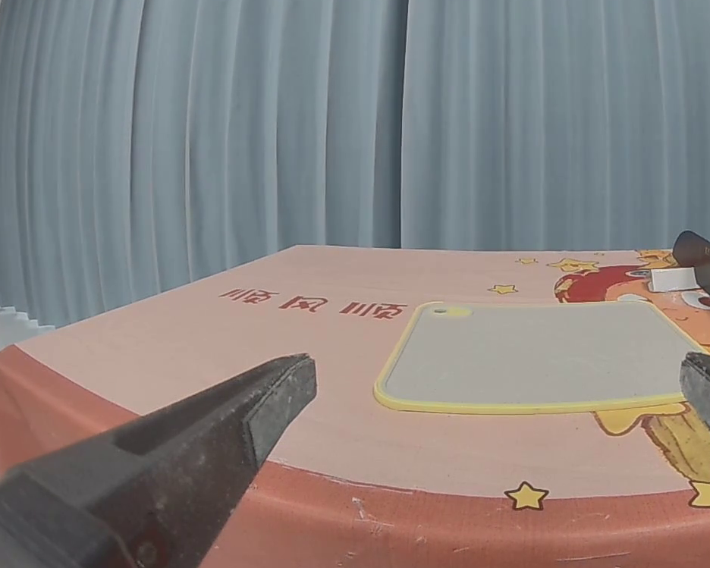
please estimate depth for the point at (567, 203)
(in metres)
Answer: Approximately 0.968 metres.
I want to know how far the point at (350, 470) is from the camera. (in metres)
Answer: Approximately 0.207 metres.
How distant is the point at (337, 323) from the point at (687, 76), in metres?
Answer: Approximately 1.148 metres.
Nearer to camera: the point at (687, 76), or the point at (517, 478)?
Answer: The point at (517, 478).
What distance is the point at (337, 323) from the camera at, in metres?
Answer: Approximately 0.407 metres.
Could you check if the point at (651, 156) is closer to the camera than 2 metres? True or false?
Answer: True.
